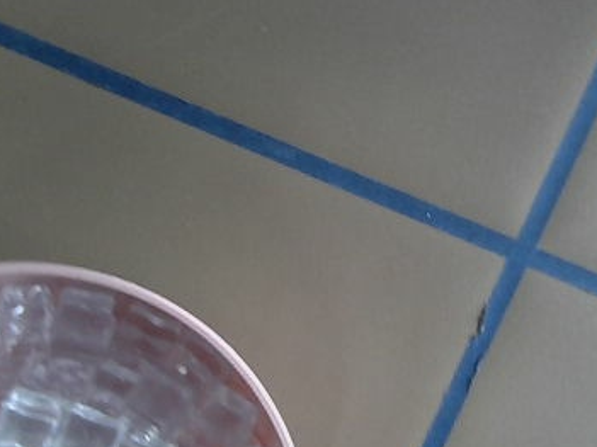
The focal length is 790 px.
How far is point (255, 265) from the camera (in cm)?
36.9
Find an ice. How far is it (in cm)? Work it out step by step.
Pixel: (87, 310)
Edges: (55, 318), (114, 323)
Apparent size = √((114 - 55)² + (323 - 318)²) = 59 px
Actual size ≈ 2.3 cm
Distance = focal length × actual size / apparent size = 790 × 2.3 / 59 = 30.8 cm
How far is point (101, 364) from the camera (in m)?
0.321
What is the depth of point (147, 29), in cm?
36.0
